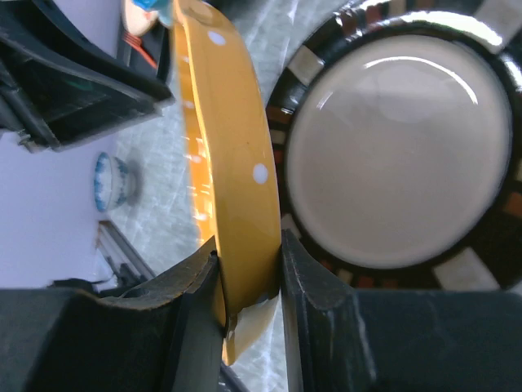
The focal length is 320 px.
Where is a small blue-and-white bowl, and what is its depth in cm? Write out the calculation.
Pixel: (115, 183)
Edge pixels: (114, 157), (114, 207)
Apparent size = 207 - 157 = 50 px
Real size ~ 9.6 cm
Distance from the camera = focal length * real size / apparent size = 320 * 9.6 / 50 = 61.4 cm
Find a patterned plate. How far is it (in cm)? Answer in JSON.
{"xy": [465, 247], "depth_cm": 17.4}
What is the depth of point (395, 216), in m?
0.212
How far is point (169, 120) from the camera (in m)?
0.540
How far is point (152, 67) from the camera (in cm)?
58.8
